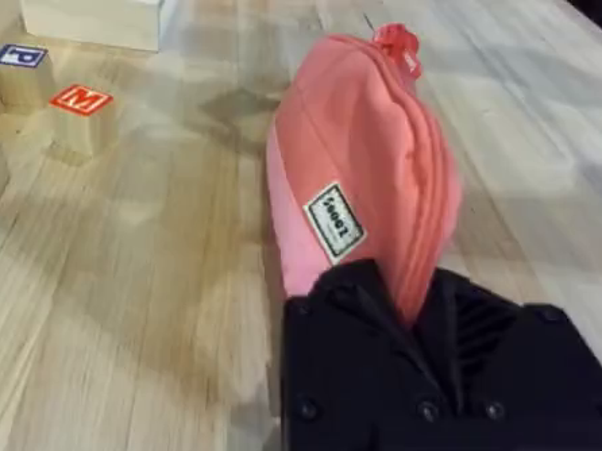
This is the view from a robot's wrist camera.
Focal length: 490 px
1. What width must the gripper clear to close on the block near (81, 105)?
1.5 in
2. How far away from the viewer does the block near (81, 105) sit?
12.0 in
